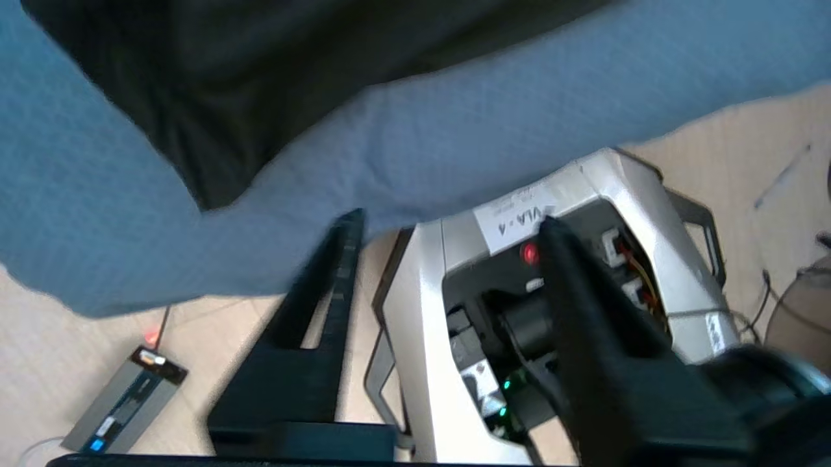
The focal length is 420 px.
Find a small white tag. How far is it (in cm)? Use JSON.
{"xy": [509, 216], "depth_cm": 55.5}
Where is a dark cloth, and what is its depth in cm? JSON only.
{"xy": [223, 72], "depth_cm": 14.6}
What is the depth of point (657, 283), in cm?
62.7
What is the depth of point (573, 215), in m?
0.574
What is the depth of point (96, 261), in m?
0.201
